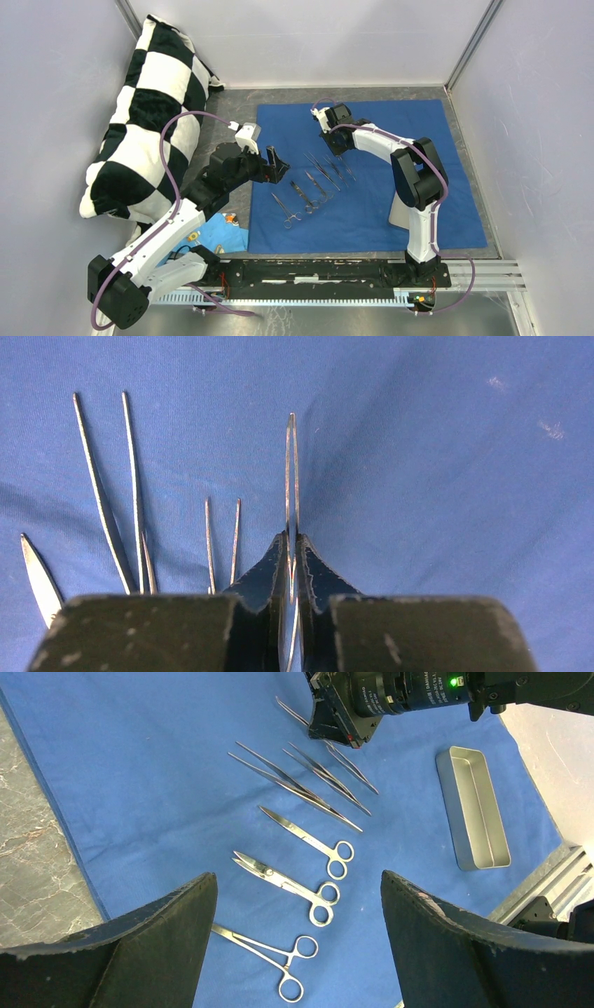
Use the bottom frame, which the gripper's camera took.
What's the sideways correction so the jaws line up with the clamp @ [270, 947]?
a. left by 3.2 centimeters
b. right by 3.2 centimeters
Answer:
a
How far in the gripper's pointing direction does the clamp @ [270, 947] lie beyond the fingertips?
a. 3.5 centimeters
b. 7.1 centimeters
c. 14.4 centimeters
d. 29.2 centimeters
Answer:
a
